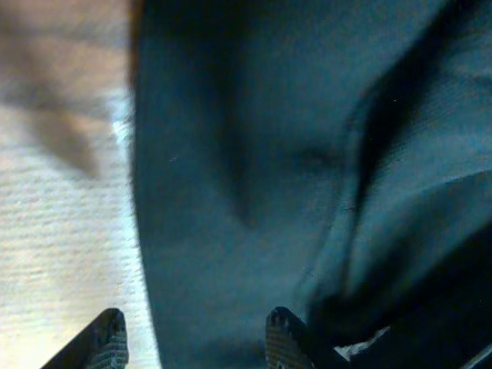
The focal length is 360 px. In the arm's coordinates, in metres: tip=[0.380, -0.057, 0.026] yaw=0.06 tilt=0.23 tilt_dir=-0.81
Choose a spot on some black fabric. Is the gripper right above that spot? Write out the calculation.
Black fabric: at (343, 113)
Going straight down, the gripper lands at: (179, 240)
Error right in the image ≈ 0.047 m
Error up in the image ≈ 0.044 m
Image right, in the arm's axes = (cos(yaw), sin(yaw)) = (cos(0.06), sin(0.06)) = (0.998, 0.060)
Image up, in the arm's axes = (-sin(yaw), cos(yaw)) = (-0.060, 0.998)
Move = error right × image right + error up × image up = 0.047 × (0.998, 0.060) + 0.044 × (-0.060, 0.998) = (0.044, 0.047) m
Goal = tip + move = (0.380, -0.057) + (0.044, 0.047) = (0.424, -0.010) m
Length of the move = √(0.044² + 0.047²) = 0.064 m
Lined up (within 0.02 m)? 0.064 ≥ 0.02, so no
